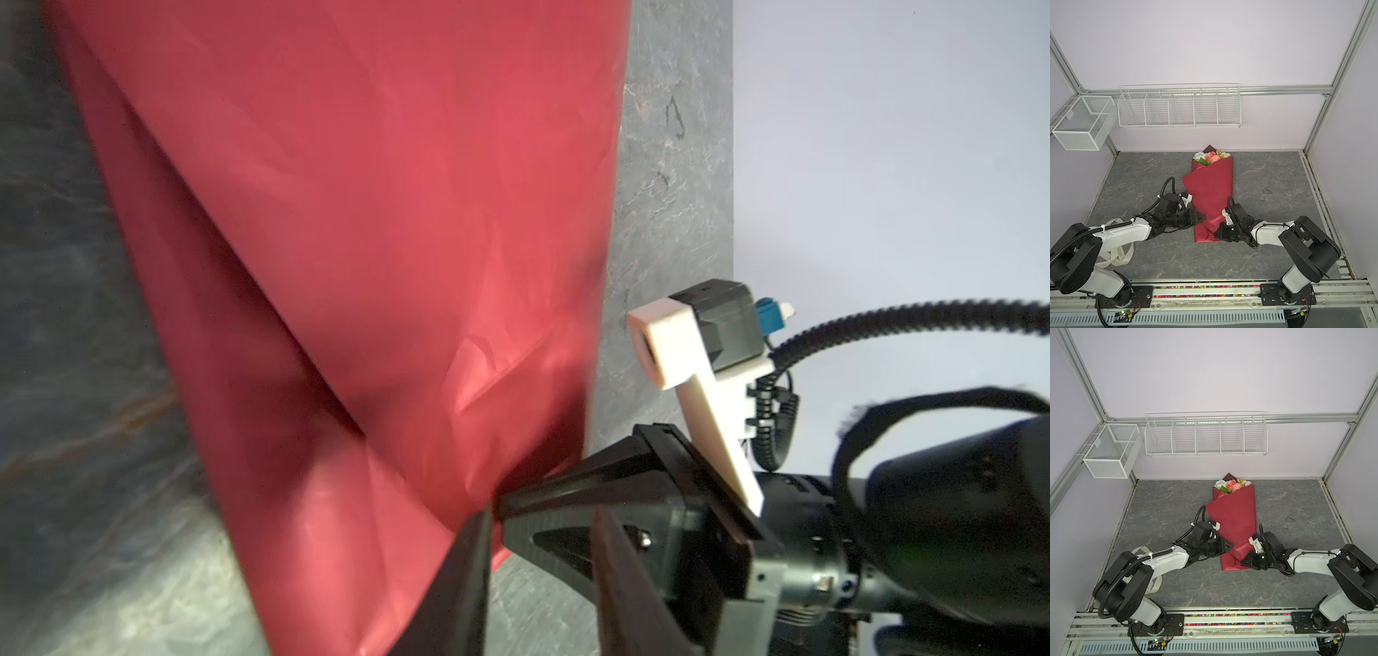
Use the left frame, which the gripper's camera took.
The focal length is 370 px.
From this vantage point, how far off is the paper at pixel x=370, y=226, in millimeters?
112 mm

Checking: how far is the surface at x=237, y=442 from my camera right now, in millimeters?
107 mm

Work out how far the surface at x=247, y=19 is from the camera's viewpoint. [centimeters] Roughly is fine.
9 cm

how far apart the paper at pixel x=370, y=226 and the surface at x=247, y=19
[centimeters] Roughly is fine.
5 cm

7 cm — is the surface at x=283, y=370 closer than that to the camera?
No

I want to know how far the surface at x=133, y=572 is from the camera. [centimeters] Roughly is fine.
10 cm

